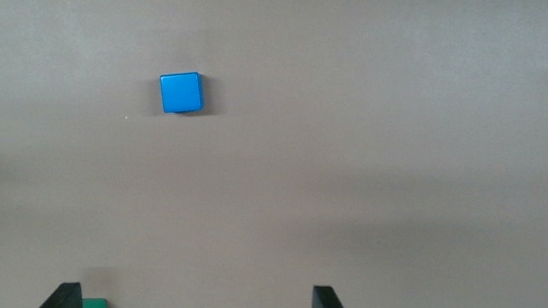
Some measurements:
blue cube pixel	[181, 91]
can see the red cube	No
